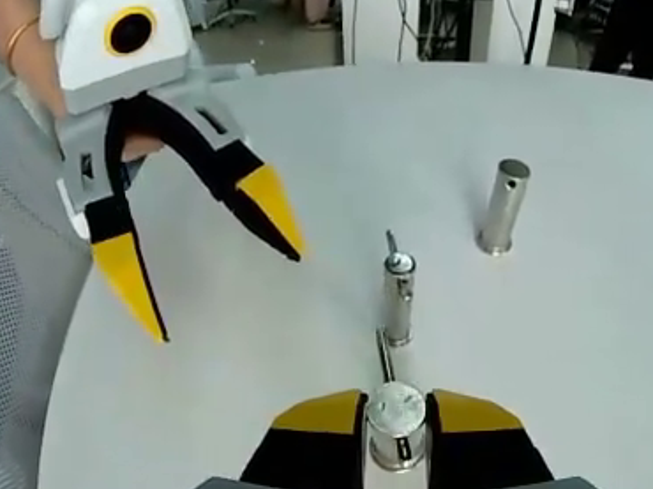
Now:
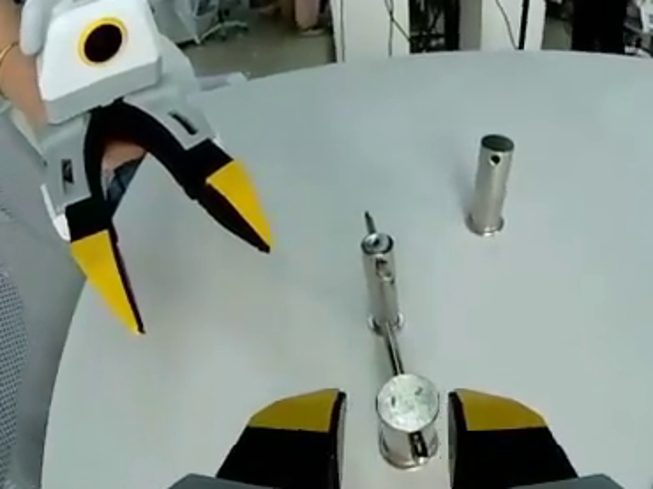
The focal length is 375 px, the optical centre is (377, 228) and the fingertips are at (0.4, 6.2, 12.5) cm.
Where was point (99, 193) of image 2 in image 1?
[120, 191]
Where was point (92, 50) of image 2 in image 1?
[118, 40]
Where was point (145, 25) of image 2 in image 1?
[176, 17]
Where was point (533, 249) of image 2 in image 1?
[539, 270]
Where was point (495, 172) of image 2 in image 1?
[510, 196]
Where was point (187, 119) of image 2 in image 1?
[216, 117]
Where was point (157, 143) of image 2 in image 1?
[184, 141]
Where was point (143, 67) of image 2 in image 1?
[171, 61]
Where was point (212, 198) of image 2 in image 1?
[242, 203]
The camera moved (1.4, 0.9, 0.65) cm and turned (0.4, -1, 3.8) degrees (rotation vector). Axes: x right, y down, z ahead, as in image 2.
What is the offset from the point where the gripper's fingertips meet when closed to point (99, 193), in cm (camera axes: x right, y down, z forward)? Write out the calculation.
In image 1: (120, 191)
Lens distortion: too large to triangulate
Depth ≈ 14.3 cm
Right of the camera ≈ -13.4 cm
Down from the camera ≈ -1.7 cm
Offset = (right, down, depth) − fingertips = (-13.4, -1.7, 14.3) − (0.4, 6.2, 12.5) = (-13.8, -7.9, 1.8) cm
Would the fingertips close on that exact spot? no
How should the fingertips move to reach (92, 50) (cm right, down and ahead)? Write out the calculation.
In image 1: (118, 40)
Lens distortion: too large to triangulate
Depth ≈ 13.2 cm
Right of the camera ≈ -14.5 cm
Down from the camera ≈ -9.0 cm
Offset = (right, down, depth) − fingertips = (-14.5, -9.0, 13.2) − (0.4, 6.2, 12.5) = (-14.9, -15.2, 0.7) cm
Would the fingertips close on that exact spot? no
